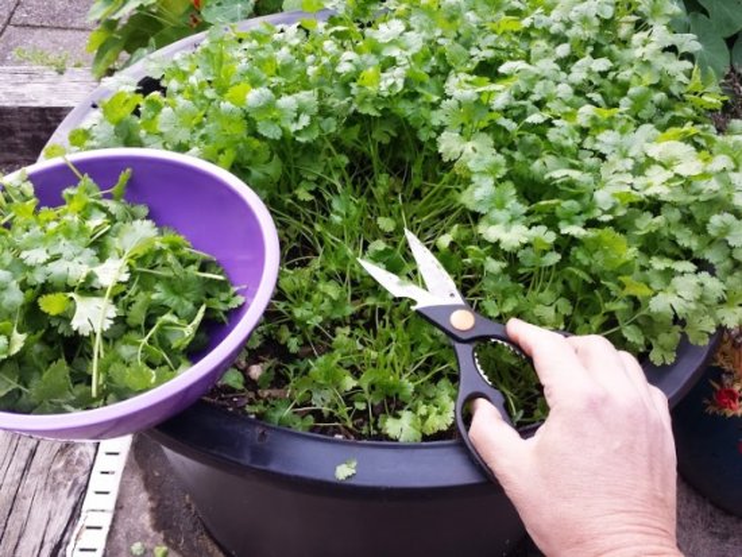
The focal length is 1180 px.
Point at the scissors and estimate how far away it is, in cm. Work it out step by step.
Position in the image: (453, 327)
Endpoints: (405, 229), (494, 478)
Span in pixels = √((494 - 405)² + (478 - 229)²) = 264 px
Actual span ≈ 17.0 cm
Distance from the camera = focal length · actual span / span in pixels = 1180 · 17.0 / 264 = 76.0 cm
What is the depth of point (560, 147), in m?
0.817
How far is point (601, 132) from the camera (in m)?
0.822
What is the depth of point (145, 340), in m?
0.707
